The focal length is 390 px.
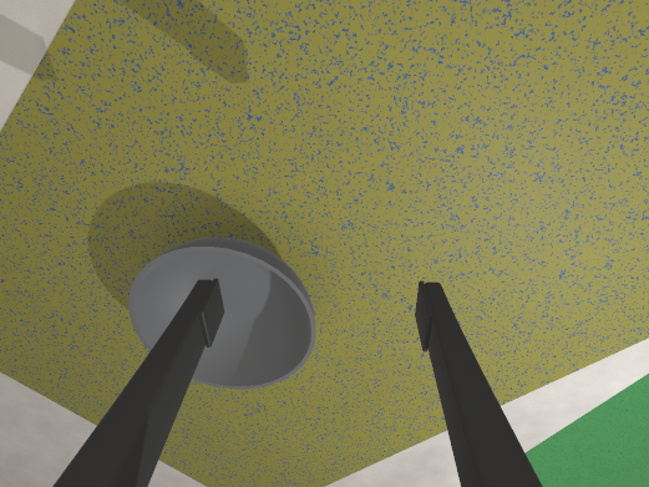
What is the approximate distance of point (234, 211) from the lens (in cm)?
27.4

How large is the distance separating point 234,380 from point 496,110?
25.9cm

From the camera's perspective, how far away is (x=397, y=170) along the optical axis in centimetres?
24.9

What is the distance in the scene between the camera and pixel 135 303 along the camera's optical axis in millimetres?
265

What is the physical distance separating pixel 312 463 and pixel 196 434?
12.7 cm

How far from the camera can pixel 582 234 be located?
0.263 metres

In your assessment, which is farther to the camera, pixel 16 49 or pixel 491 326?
pixel 491 326

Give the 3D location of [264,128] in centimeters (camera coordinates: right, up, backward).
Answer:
(-3.7, 7.1, -24.2)

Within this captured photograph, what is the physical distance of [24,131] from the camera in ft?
0.837

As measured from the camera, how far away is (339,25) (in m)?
0.209

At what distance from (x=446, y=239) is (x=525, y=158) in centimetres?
7.1

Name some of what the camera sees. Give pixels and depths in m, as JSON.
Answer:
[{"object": "bowl", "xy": [252, 303], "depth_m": 0.312}]

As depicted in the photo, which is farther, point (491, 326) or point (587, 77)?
point (491, 326)

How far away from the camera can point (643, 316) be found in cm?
29.5

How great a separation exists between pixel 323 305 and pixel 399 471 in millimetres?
238

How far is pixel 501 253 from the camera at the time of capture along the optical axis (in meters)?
0.276

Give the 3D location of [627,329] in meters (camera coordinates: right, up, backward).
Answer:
(0.232, -0.066, -0.302)
